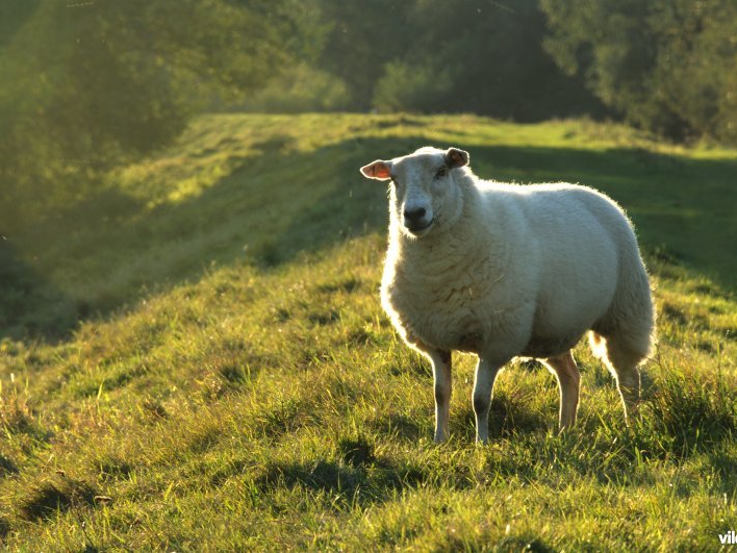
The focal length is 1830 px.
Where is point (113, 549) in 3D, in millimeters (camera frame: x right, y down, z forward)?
(-1483, 1589, 10691)

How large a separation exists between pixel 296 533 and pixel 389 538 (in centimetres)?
99

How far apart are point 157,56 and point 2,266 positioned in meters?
19.5

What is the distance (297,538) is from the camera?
983cm

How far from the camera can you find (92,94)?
5337 cm

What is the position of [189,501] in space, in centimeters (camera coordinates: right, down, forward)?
(-112, 141, 1152)

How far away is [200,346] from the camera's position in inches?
797

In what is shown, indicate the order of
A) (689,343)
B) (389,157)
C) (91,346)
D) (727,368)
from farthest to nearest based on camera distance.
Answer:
(389,157) > (91,346) > (689,343) > (727,368)

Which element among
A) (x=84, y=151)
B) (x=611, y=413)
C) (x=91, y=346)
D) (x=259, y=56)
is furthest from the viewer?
(x=259, y=56)

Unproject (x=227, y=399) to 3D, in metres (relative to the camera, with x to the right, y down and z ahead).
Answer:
(-1.18, 1.03, 15.34)

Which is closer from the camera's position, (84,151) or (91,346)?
(91,346)

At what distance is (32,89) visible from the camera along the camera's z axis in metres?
48.9

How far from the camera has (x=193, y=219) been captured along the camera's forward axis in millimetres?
47566

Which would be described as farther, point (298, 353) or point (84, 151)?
point (84, 151)

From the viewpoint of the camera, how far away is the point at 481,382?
1220 cm

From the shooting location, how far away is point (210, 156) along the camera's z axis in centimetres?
6917

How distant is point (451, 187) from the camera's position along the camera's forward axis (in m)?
12.8

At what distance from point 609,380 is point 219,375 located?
152 inches

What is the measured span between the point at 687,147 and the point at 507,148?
15.6 metres

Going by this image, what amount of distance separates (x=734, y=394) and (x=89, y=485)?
4.70 meters

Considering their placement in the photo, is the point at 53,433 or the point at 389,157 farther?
the point at 389,157

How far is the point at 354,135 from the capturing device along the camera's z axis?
58.9m

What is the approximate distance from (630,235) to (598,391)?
1.28 meters
